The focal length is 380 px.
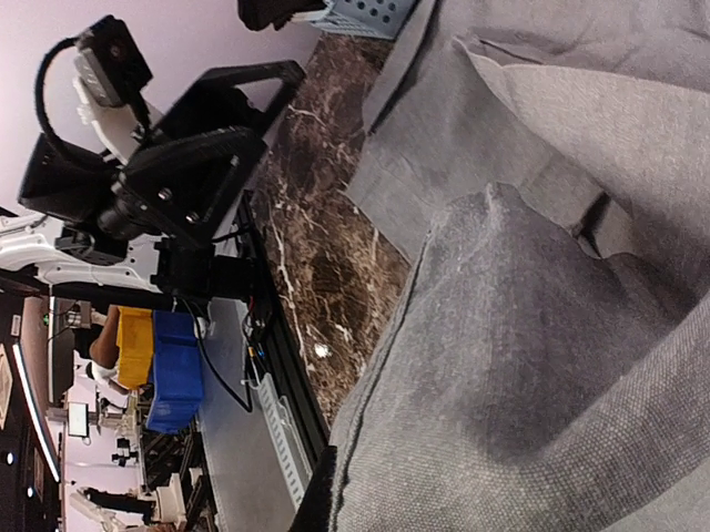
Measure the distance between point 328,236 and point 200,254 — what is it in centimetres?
19.7

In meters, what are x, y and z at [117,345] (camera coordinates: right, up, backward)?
(-0.582, -0.200, -0.837)

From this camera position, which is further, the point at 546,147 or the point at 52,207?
the point at 52,207

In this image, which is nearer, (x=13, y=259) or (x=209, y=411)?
(x=13, y=259)

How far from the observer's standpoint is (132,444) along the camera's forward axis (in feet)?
9.429

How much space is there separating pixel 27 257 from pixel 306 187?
0.360 meters

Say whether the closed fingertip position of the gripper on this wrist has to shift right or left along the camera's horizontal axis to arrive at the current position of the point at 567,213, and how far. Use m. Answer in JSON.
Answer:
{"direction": "right", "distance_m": 0.113}

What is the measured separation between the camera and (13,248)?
0.323 m

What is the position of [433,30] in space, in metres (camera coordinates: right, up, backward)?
(0.077, 0.206, -0.281)

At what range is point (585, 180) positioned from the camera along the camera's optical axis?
0.534ft

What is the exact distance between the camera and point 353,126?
391mm

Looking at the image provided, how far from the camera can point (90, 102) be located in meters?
0.178

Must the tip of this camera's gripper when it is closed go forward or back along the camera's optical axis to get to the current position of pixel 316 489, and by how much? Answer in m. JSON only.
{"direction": "back", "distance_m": 0.023}

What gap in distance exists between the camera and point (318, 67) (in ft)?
1.627

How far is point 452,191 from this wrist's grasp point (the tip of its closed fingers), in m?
0.198

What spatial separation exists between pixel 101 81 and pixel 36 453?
3.926 metres

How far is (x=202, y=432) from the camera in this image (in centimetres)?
76.3

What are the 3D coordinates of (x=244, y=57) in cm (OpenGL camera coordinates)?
(-16.1, 33.6, -53.1)

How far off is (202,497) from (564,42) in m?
0.976

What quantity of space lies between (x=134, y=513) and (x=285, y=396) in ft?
2.669

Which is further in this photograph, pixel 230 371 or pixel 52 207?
pixel 230 371

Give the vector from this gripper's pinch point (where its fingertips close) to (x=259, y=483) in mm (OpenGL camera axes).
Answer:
(-124, -259, -381)

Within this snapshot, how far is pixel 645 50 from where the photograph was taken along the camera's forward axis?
0.457 feet

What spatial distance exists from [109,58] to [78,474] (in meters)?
3.695

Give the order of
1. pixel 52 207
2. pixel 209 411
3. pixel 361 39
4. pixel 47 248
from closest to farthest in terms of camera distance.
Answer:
pixel 52 207 → pixel 47 248 → pixel 361 39 → pixel 209 411

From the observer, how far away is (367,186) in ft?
1.078

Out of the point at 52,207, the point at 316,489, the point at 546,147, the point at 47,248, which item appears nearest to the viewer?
the point at 316,489
